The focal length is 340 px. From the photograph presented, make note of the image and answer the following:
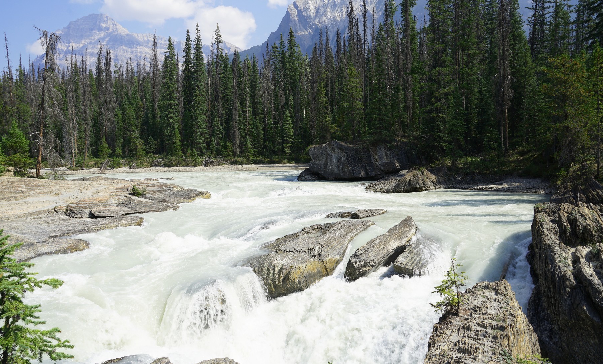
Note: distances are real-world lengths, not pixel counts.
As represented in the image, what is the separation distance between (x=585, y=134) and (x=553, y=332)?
17.4m

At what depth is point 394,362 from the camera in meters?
6.44

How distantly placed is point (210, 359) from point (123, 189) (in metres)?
15.5

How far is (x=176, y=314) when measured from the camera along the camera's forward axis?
7.60 meters

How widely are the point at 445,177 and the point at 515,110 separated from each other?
39.2ft

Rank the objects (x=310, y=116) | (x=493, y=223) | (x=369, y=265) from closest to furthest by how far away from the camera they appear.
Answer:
(x=369, y=265) → (x=493, y=223) → (x=310, y=116)

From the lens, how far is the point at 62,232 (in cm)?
1232

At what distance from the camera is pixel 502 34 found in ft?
89.9

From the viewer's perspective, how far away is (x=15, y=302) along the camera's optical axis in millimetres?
2745

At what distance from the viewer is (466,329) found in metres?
4.66

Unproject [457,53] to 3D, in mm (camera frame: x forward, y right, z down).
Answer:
(31216, 14203, -11714)

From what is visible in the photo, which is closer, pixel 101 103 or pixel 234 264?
pixel 234 264

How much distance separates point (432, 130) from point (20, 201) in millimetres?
28902

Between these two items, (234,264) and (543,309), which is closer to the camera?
(543,309)

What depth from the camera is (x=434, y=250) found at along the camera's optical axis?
1025 cm

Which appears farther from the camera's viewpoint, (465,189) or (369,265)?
(465,189)

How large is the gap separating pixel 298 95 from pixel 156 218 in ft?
139

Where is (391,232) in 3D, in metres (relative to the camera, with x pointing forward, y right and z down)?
(11.22, 2.93, 1.63)

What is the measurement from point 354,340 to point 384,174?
24444mm

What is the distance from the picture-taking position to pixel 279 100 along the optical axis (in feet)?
194

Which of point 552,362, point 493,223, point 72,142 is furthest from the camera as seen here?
point 72,142

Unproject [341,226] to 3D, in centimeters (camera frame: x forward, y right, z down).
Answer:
(1184, 138, 153)

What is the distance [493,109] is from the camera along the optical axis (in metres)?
29.8
